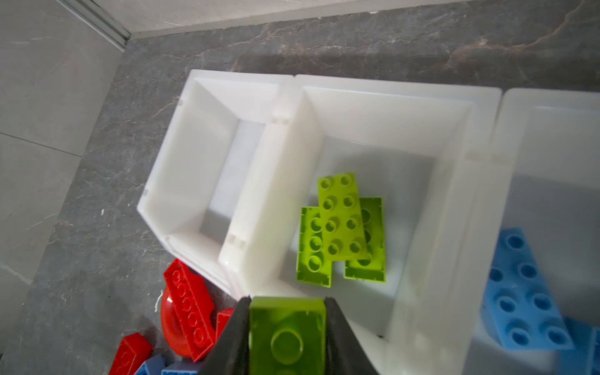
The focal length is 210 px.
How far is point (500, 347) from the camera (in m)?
0.138
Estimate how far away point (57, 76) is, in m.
0.442
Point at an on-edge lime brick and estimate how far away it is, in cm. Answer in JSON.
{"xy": [313, 267], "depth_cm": 18.2}
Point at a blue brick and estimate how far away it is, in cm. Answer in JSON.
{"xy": [522, 317], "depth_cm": 12.2}
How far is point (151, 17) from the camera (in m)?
0.420
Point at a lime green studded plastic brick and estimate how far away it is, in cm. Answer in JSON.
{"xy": [286, 339], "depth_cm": 7.1}
